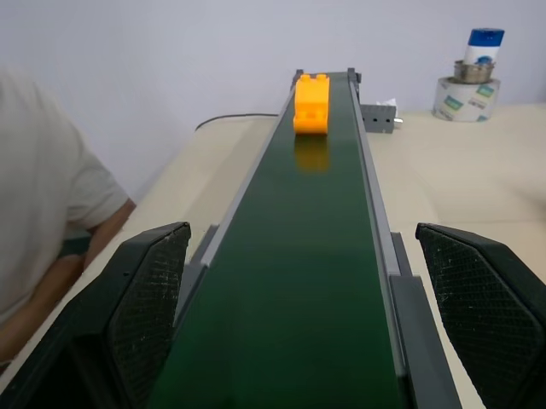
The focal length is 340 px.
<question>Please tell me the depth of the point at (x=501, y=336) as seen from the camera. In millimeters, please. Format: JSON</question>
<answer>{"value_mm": 67}</answer>
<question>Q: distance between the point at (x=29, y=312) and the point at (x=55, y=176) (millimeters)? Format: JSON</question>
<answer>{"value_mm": 220}</answer>
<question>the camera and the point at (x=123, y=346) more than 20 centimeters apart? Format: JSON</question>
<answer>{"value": false}</answer>
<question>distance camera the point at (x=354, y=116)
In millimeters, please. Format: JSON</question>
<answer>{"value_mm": 347}</answer>
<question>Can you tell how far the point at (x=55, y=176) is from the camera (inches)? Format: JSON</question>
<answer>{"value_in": 21.4}</answer>
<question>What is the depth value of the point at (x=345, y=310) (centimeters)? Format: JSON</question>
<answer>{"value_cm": 12.6}</answer>
